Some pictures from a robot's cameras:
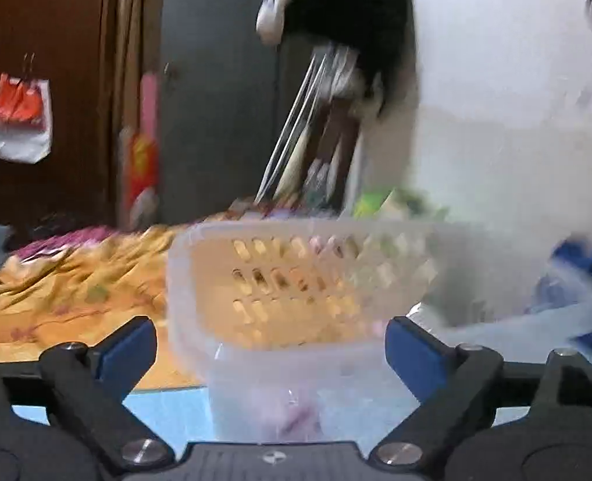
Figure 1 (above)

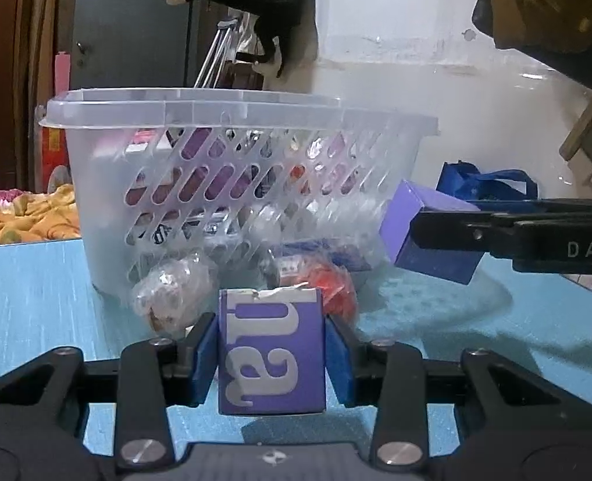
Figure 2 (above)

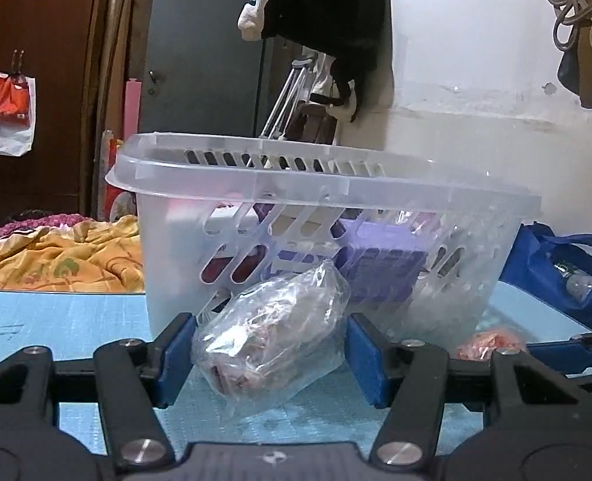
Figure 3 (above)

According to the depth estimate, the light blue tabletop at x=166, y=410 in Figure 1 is 0.3 metres from the camera.
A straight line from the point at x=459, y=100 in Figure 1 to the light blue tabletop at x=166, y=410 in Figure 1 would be 1.1 metres long.
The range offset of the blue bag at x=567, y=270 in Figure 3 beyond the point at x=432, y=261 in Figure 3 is 0.4 metres.
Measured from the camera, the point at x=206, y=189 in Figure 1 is 2.7 metres away.
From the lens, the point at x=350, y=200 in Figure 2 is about 0.3 metres away.
